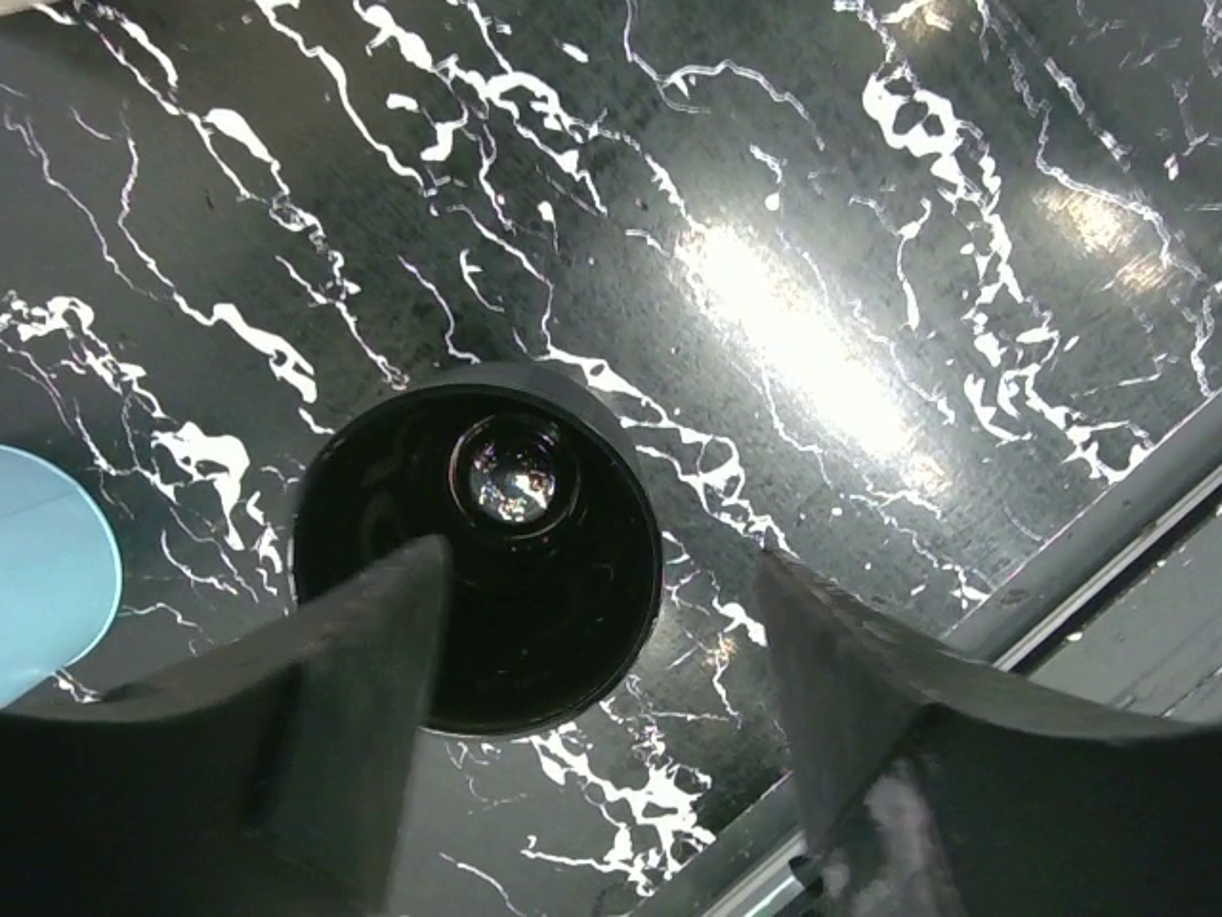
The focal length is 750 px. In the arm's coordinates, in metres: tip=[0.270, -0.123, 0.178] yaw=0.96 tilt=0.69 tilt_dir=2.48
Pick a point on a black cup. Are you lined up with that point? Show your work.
Black cup: at (503, 459)
Going straight down, the gripper lands at: (595, 455)
Offset right in the image ≈ -0.034 m
Offset up in the image ≈ -0.003 m
Image right, in the arm's axes = (cos(yaw), sin(yaw)) = (cos(0.96), sin(0.96)) = (0.574, 0.819)
Image up, in the arm's axes = (-sin(yaw), cos(yaw)) = (-0.819, 0.574)
Move = offset right × image right + offset up × image up = -0.034 × (0.574, 0.819) + (-0.003) × (-0.819, 0.574) = (-0.017, -0.030) m
New position = tip + move = (0.270, -0.123) + (-0.017, -0.030) = (0.253, -0.153) m
Length of the move = √((-0.017)² + (-0.030)²) = 0.034 m
Lined up (within 0.02 m)? 0.034 ≥ 0.02, so no
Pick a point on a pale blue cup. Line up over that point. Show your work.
Pale blue cup: at (62, 568)
Going straight down, the gripper lands at: (595, 455)
Offset right in the image ≈ -0.210 m
Offset up in the image ≈ -0.048 m
Image right, in the arm's axes = (cos(yaw), sin(yaw)) = (cos(0.96), sin(0.96)) = (0.574, 0.819)
Image up, in the arm's axes = (-sin(yaw), cos(yaw)) = (-0.819, 0.574)
Move = offset right × image right + offset up × image up = -0.210 × (0.574, 0.819) + (-0.048) × (-0.819, 0.574) = (-0.081, -0.200) m
New position = tip + move = (0.270, -0.123) + (-0.081, -0.200) = (0.189, -0.323) m
Length of the move = √((-0.081)² + (-0.200)²) = 0.216 m
Lined up before moving (within 0.02 m)? 0.216 ≥ 0.02, so no
